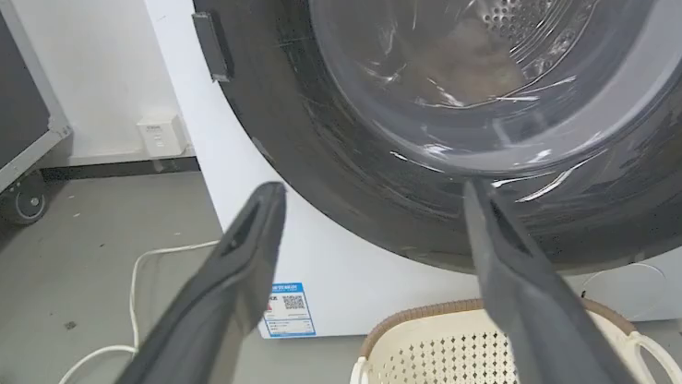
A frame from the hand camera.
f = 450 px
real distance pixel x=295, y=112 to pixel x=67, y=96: 0.941 metres
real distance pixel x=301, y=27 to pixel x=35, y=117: 0.936 metres
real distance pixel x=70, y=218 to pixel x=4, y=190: 0.146 metres
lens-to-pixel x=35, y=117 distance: 1.071 metres
